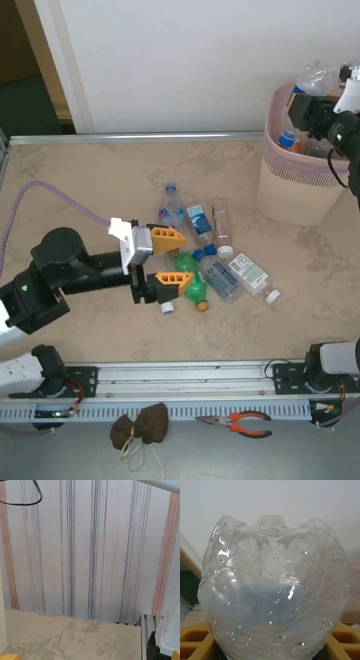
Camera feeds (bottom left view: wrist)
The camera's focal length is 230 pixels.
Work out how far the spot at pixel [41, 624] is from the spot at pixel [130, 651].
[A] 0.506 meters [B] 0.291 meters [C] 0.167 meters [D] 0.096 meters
[B]

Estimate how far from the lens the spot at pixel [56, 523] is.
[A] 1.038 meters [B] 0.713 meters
[B]

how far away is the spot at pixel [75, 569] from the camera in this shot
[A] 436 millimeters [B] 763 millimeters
[B]

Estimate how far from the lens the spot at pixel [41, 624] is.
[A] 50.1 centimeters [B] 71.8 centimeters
[B]

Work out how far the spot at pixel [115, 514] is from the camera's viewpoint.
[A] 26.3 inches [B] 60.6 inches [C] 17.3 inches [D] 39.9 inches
[A]

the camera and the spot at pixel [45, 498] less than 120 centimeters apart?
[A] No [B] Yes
[B]

